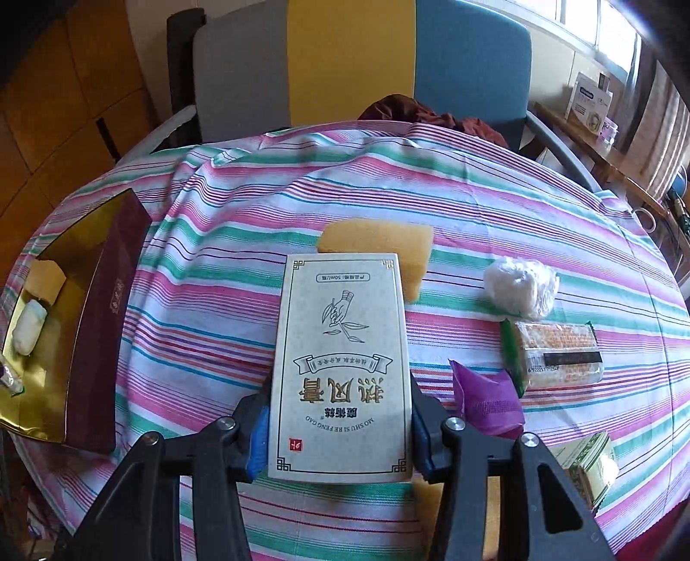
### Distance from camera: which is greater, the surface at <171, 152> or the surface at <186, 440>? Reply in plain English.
Between the surface at <171, 152> and the surface at <186, 440>, the greater distance from the camera belongs to the surface at <171, 152>.

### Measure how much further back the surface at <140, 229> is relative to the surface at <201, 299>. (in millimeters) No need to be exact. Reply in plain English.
The depth of the surface at <140, 229> minus the depth of the surface at <201, 299> comes out to 38 mm.

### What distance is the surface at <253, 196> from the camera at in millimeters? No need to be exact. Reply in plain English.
The z-distance from the camera to the surface at <253, 196> is 260 mm.

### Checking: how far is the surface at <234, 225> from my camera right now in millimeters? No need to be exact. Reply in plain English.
From the viewpoint of this photo, the surface at <234, 225> is 231 mm away.

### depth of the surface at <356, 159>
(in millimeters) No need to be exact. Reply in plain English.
The picture puts the surface at <356, 159> at a depth of 260 mm.

